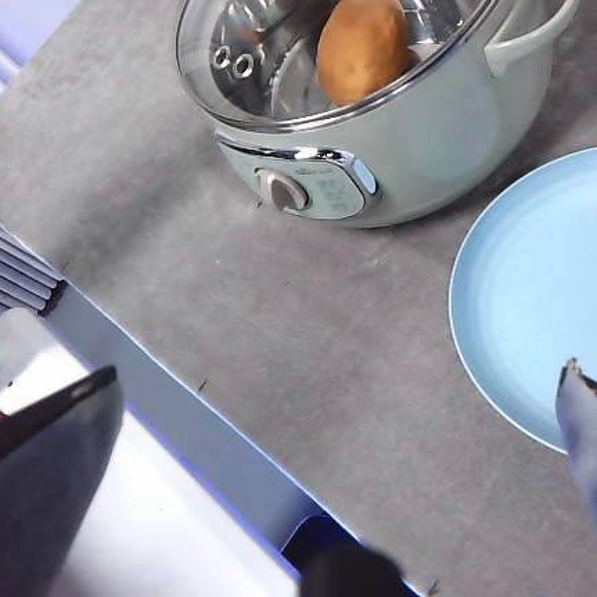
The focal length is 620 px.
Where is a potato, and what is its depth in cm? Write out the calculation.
Pixel: (363, 56)
Edges: (317, 63), (405, 22)
Span in the image = √((405 - 317)² + (63 - 22)²) = 97 px
Physical span ≈ 6.8 cm
Depth = focal length · physical span / span in the image = 620 · 6.8 / 97 = 43.5 cm
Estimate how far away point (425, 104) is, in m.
0.355
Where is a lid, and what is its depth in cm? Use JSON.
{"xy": [250, 29], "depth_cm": 48.2}
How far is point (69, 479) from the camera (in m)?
0.108
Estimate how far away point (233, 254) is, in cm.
51.9
